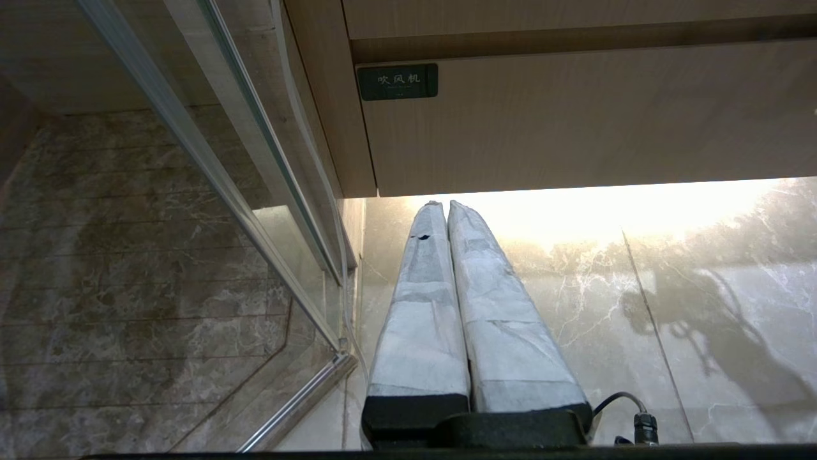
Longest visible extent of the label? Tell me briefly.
9.0 cm.
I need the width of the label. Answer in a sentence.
It measures about 3.9 cm.
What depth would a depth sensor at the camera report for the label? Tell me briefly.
Around 46.1 cm.
